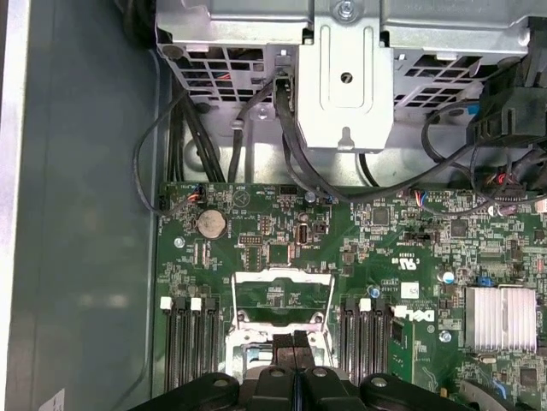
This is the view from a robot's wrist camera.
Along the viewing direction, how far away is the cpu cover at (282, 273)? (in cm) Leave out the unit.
24.6
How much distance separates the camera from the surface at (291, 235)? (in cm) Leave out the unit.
24.7
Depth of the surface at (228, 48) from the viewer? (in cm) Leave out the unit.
17.8
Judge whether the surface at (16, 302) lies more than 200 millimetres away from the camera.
No
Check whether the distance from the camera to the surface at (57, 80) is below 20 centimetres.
Yes
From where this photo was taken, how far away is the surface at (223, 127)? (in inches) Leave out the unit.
10.6
